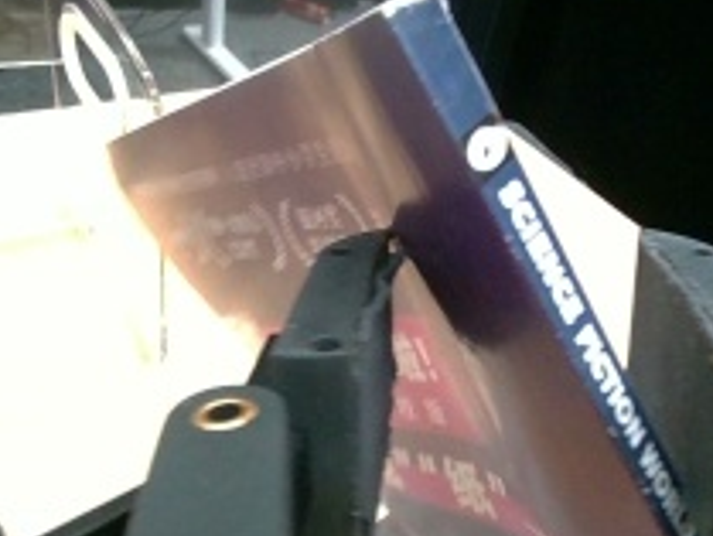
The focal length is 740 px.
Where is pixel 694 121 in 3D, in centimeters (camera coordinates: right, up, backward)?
(61.7, 26.8, -128.3)

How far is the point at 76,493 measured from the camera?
30.2cm

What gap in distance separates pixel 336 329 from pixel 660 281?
4.4 cm

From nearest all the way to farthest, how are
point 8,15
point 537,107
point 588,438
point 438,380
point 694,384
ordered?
point 694,384
point 588,438
point 438,380
point 8,15
point 537,107

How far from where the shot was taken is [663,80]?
1.324 meters

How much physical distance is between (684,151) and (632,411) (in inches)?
53.94

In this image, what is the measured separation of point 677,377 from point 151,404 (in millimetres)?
285

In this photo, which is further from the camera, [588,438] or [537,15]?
[537,15]

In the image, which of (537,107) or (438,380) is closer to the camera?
(438,380)

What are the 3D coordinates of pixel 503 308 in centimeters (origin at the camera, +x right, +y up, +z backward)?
(2.2, -0.6, -11.0)

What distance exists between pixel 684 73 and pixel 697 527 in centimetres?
137.4

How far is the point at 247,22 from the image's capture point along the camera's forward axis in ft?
7.432

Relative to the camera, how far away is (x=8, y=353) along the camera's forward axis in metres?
0.349

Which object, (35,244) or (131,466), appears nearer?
(131,466)

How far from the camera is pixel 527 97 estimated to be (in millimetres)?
1642

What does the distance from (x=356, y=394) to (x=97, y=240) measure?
367mm

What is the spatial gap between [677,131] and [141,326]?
1.214 m

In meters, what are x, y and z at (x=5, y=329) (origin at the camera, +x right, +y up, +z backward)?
(-0.159, -0.028, -0.360)

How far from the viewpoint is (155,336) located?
0.368m

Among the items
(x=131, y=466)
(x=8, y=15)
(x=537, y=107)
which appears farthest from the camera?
(x=537, y=107)

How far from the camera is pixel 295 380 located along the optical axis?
78mm

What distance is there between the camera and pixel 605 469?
93 millimetres

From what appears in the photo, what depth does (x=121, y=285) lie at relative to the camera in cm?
39.2
